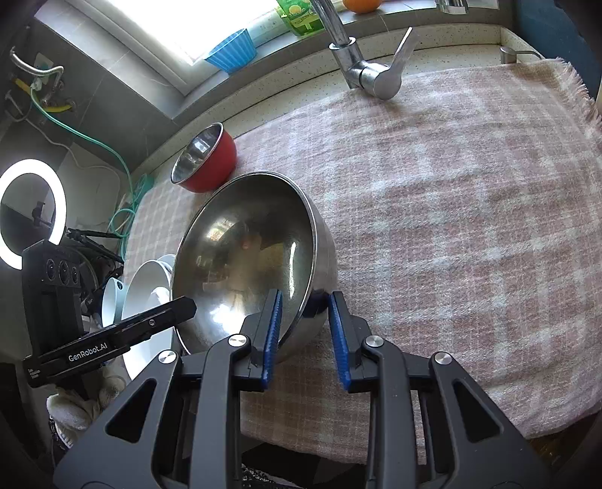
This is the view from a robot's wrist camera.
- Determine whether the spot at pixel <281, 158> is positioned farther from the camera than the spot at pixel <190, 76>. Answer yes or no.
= No.
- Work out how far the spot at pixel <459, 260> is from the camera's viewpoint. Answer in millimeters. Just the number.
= 153
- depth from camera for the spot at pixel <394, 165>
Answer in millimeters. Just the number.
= 208
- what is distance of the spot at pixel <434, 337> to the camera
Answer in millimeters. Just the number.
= 145
